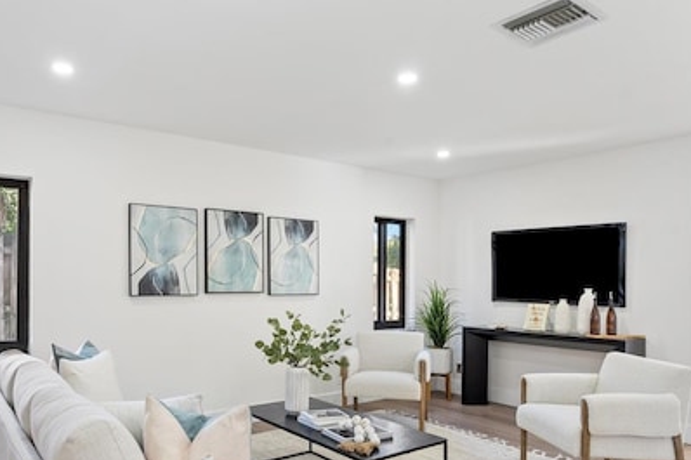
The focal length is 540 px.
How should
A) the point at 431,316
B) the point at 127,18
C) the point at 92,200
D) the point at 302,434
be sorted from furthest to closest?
the point at 431,316 > the point at 92,200 > the point at 302,434 > the point at 127,18

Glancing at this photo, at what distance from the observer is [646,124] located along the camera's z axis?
4.60 metres

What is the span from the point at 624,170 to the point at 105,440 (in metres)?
5.09

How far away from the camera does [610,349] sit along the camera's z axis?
4.94 metres

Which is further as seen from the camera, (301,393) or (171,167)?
(171,167)

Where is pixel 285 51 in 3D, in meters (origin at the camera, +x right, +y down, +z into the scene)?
(-0.34, -0.97, 3.03)

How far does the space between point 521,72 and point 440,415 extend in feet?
10.7

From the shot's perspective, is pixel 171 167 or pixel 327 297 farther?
pixel 327 297

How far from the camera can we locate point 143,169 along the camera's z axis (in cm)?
437

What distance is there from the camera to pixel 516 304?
5997 millimetres

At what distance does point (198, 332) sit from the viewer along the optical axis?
4578mm

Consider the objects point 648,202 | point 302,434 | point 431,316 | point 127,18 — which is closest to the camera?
point 127,18

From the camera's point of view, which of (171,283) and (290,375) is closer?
(290,375)

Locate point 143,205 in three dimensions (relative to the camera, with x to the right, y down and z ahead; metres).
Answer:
(-1.66, -0.20, 4.32)

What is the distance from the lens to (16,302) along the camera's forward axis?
3776mm

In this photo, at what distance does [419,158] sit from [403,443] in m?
3.30

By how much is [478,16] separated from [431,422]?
3548 mm

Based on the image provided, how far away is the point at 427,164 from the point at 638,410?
3.29 meters

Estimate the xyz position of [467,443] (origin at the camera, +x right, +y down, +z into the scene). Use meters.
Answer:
(0.96, 1.70, 4.34)

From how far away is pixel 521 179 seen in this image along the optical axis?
6.10 m

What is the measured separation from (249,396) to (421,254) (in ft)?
9.21

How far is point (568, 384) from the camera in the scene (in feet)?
13.1

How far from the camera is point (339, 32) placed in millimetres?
2835
